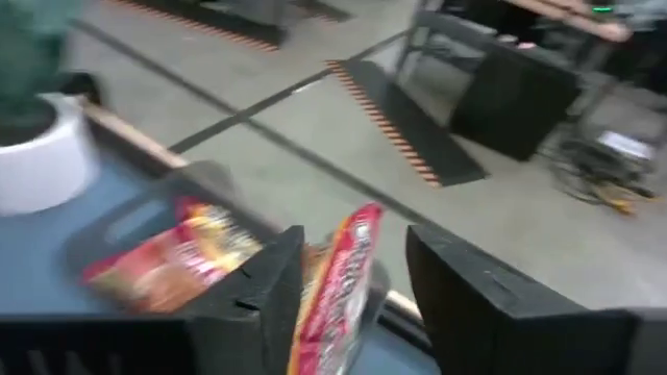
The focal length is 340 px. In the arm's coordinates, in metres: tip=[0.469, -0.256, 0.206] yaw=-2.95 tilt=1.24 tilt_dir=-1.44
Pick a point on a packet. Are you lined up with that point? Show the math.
Packet: pixel (337, 269)
Where the gripper would land if lowered vertically: (319, 357)
Error right in the image ~ 0.008 m
Error up in the image ~ 0.047 m
Image right, in the arm's axes = (cos(yaw), sin(yaw)) = (cos(-2.95), sin(-2.95)) = (-0.982, -0.190)
Image up, in the arm's axes = (-sin(yaw), cos(yaw)) = (0.190, -0.982)
Move = error right * image right + error up * image up = 0.008 * (-0.982, -0.190) + 0.047 * (0.190, -0.982) = (0.001, -0.048) m
Target = tip + move = (0.469, -0.256) + (0.001, -0.048) = (0.470, -0.304) m
Length of the move = sqrt(0.001**2 + (-0.048)**2) = 0.048 m
Lined up (within 0.02 m)? 0.048 >= 0.02, so no
